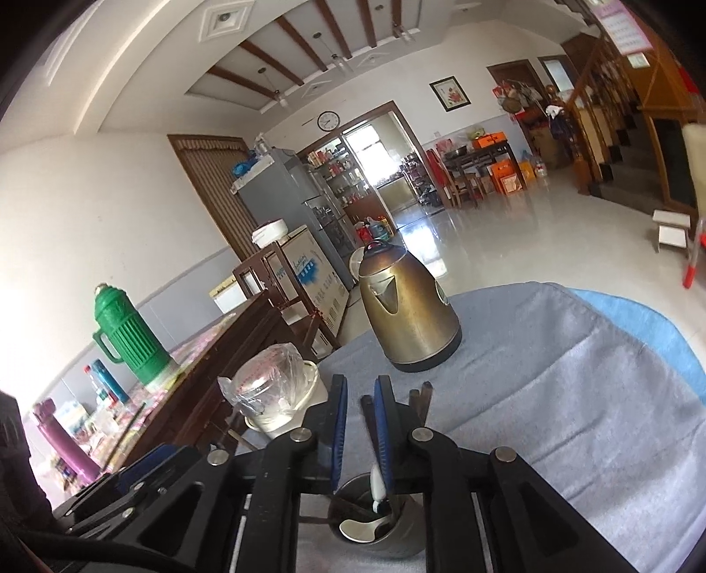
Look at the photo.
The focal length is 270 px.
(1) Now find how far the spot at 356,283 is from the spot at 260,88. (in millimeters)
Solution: 2797 mm
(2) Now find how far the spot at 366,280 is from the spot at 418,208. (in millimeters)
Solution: 4525 mm
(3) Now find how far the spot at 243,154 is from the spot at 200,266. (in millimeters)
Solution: 2214 mm
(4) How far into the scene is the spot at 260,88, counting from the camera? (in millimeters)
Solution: 2332 mm
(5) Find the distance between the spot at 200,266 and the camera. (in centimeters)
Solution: 191.6 cm
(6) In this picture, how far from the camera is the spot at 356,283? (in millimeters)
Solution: 3057 mm
